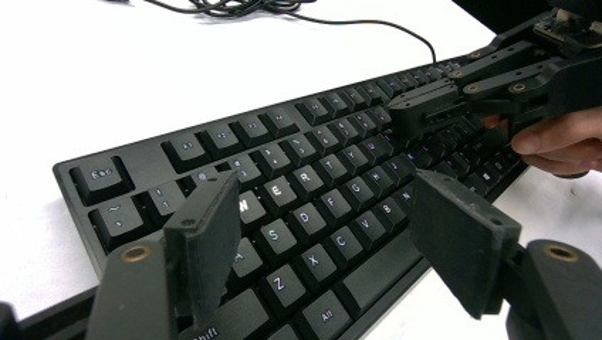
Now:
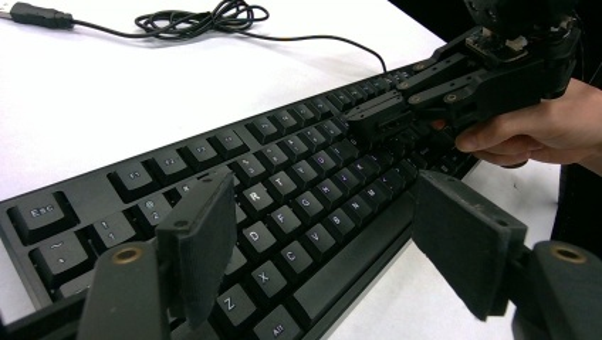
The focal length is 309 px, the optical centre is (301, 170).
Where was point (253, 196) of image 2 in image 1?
[303, 177]
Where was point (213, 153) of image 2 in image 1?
[264, 131]
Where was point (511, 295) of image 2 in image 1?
on the gripper
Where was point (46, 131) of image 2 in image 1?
[103, 98]
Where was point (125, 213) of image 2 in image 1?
[178, 183]
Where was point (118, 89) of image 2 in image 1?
[170, 63]
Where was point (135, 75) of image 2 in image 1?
[187, 50]
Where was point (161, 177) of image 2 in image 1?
[212, 150]
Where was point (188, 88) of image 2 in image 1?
[237, 66]
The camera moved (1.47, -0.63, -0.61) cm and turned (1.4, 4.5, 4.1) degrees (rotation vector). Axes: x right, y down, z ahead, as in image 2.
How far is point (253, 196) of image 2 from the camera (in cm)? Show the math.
Same point in image 1: (303, 177)
Lens distortion: small
Corrected for the turn = (303, 177) rotated by (-1.4, -4.5, -4.1) degrees = (279, 185)
Shift in x = 279 − 253 = 26 px
Pixels from centre = 279 − 301 = -22 px
Depth = (focal length × move right − pixels from centre × move ahead) ÷ shift = (309 × 1.47 − (-22) × (-0.61)) ÷ 26 = (454.23 − 13.42) ÷ 26 = 440.81 ÷ 26 = 17.0 cm
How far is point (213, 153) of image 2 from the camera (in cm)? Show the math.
Same point in image 1: (264, 131)
Lens distortion: small
Corrected for the turn = (264, 131) rotated by (-1.4, -4.5, -4.1) degrees = (237, 142)
Shift in x = 237 − 213 = 24 px
Pixels from centre = 237 − 301 = -64 px
Depth = (focal length × move right − pixels from centre × move ahead) ÷ shift = (309 × 1.47 − (-64) × (-0.61)) ÷ 24 = (454.23 − 39.04) ÷ 24 = 415.19 ÷ 24 = 17.3 cm
